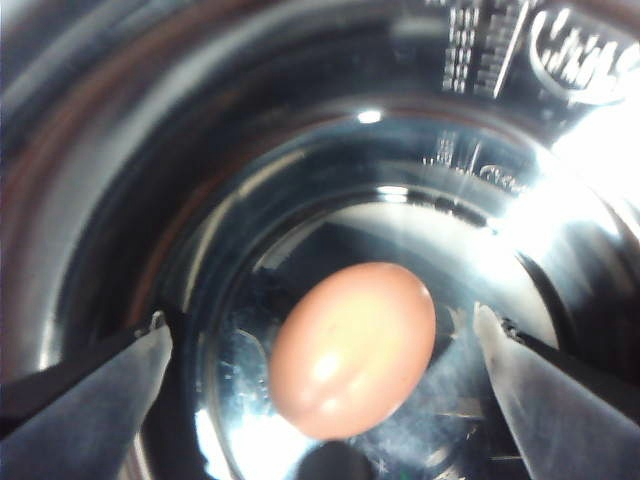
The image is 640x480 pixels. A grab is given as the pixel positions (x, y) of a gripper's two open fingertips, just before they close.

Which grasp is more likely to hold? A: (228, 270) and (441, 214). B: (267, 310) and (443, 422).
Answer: B

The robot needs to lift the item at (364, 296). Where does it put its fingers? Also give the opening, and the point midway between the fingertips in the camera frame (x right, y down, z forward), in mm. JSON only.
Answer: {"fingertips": [[319, 471], [391, 243]], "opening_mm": 78, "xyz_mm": [10, 37, 150]}

